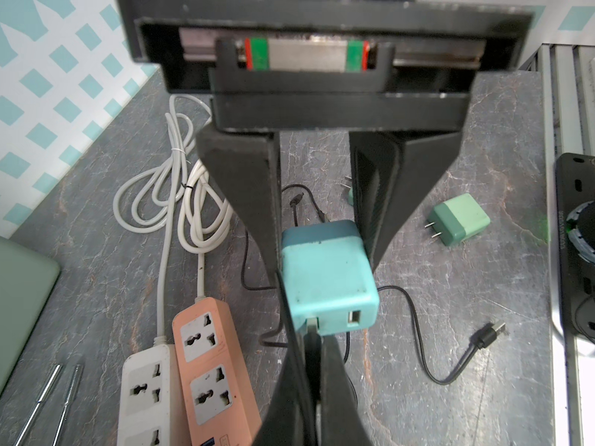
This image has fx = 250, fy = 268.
> Let me know the depth of the charger at (329, 278).
0.108 m
> The black plug at (312, 332) closer than the point at (372, 390)?
yes
> How much distance separates the camera from the point at (83, 213)?
0.406 m
> For this photo, is the point at (261, 217) or the point at (95, 333) closer to the camera?
the point at (261, 217)
> Would you say the point at (439, 307) lies more than 0.6 m from where the camera is?
no
> Find which of the point at (499, 365) and the point at (514, 233) lies farther from the camera.
the point at (514, 233)
